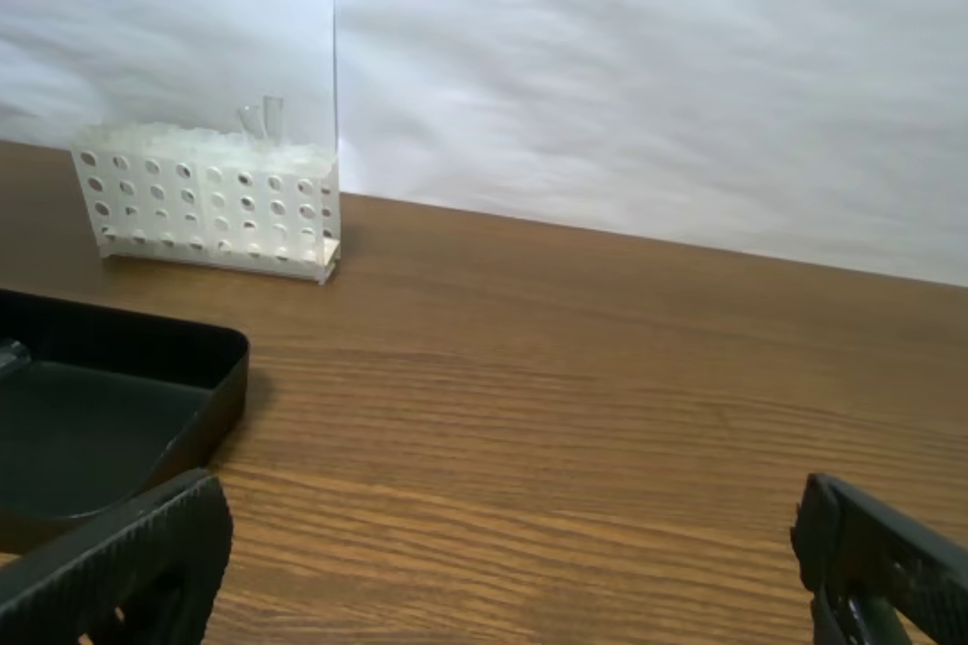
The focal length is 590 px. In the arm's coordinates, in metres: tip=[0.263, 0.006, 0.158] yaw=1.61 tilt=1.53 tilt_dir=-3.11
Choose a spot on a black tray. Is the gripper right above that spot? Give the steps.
Black tray: pixel (108, 414)
Spot straight below the gripper: below the image
Offset right in the image: about -0.206 m
Offset up in the image: about 0.179 m
Image right, in the arm's axes = (cos(yaw), sin(yaw)) = (cos(1.61), sin(1.61)) = (-0.039, 0.999)
Image up, in the arm's axes = (-sin(yaw), cos(yaw)) = (-0.999, -0.039)
Move = offset right * image right + offset up * image up = -0.206 * (-0.039, 0.999) + 0.179 * (-0.999, -0.039) = (-0.171, -0.213) m
Target = tip + move = (0.263, 0.006) + (-0.171, -0.213) = (0.092, -0.207) m
Length of the move = sqrt((-0.171)^2 + (-0.213)^2) = 0.273 m
Lined up (within 0.02 m)? 0.273 >= 0.02, so no
